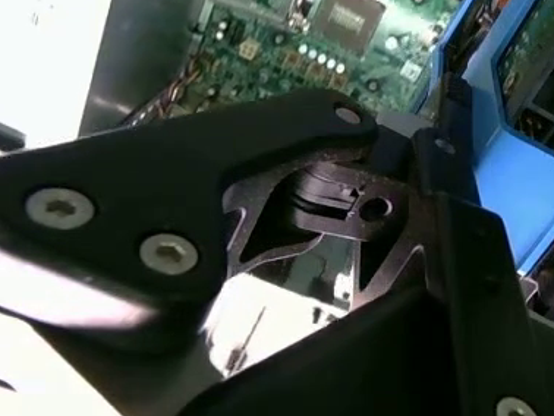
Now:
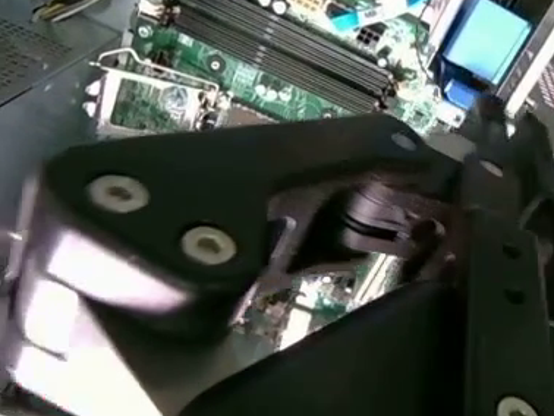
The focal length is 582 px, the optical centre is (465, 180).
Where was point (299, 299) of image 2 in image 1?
hidden
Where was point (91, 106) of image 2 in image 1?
out of view
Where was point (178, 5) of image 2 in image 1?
out of view
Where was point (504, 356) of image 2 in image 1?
on the gripper
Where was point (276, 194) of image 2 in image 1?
on the gripper
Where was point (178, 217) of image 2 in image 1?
on the gripper
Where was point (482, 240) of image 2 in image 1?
on the gripper
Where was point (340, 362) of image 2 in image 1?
on the gripper
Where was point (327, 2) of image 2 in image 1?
out of view
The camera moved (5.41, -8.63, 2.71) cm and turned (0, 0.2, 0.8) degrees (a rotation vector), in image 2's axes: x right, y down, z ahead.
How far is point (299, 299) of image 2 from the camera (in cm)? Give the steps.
Match in image 1: hidden, so can't triangulate
Depth by eye ≈ 45.7 cm
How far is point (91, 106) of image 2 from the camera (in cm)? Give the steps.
Match in image 1: out of view, so can't triangulate
Depth by eye ≈ 34.2 cm
